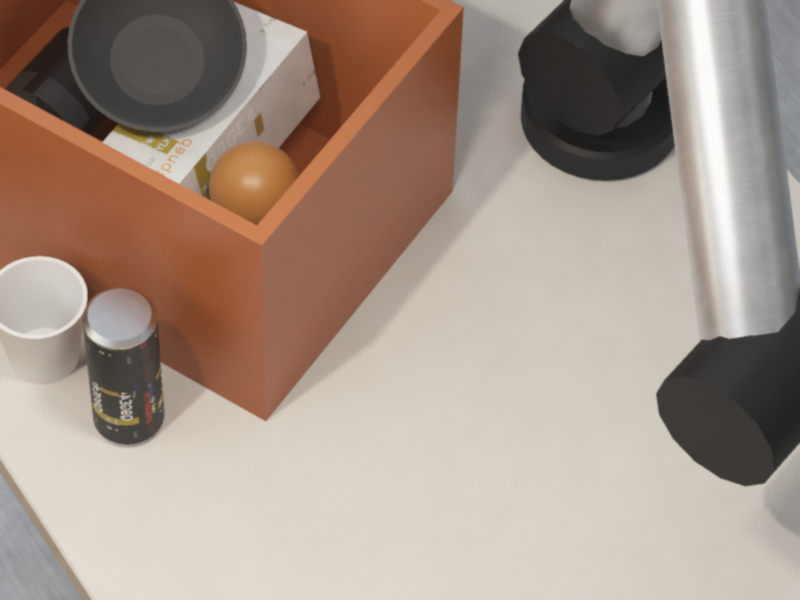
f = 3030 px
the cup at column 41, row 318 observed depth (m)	2.28
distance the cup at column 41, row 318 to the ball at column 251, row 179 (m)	0.22
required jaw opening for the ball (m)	0.05
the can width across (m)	0.05
